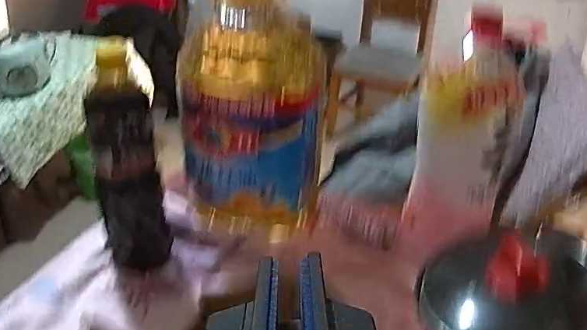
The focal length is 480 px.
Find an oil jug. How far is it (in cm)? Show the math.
Location: (252, 110)
Endpoints: (179, 95), (326, 99)
Apparent span = √((326 − 179)² + (99 − 95)²) = 147 px
Actual span ≈ 16.0 cm
Depth = focal length × actual span / apparent span = 480 × 16.0 / 147 = 52.2 cm
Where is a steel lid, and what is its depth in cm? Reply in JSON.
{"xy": [511, 296], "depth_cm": 33.3}
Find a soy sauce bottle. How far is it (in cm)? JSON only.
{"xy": [128, 163], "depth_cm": 48.0}
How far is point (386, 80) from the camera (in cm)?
219.4
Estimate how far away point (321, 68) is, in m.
0.513
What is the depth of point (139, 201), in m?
0.507
